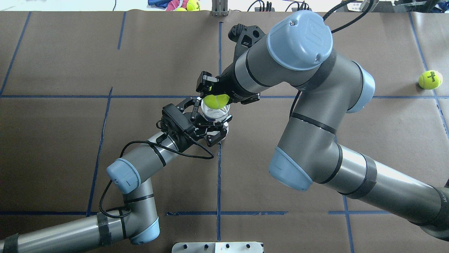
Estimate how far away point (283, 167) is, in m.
0.382
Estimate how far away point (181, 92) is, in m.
0.901
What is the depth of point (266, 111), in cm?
88.5
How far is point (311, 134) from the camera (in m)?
0.371
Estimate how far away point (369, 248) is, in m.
0.726
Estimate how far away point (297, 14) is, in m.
0.310
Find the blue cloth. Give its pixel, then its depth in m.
(164, 4), 1.167 m
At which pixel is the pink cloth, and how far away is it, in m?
(173, 5), 1.163 m
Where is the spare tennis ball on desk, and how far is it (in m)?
(192, 5), 1.114 m
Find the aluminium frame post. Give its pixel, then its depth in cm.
(219, 7), 99.2 cm
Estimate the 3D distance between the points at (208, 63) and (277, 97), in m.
0.295
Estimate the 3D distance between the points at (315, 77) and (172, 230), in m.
0.618
